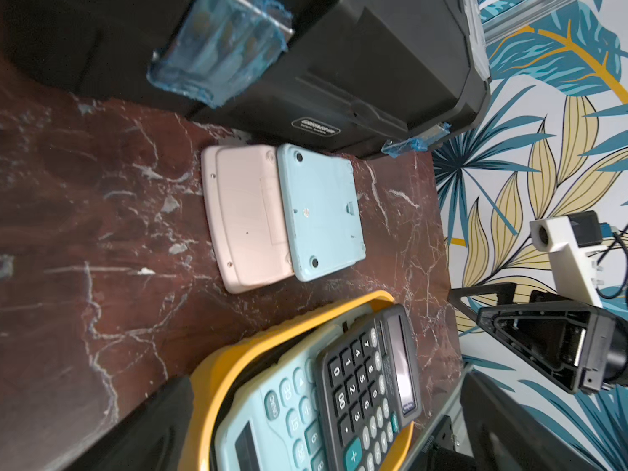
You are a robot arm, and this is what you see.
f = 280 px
left or right to line up w/ the light blue calculator located at (269,437)?

left

in my own camera frame should I move up or down so I'm pointing straight at the light blue calculator located at (269,437)

down

How deep is the light blue calculator located at (269,437) relative to the fingertips, in the gripper's pointing direction, in cm? Just the number.

4.5

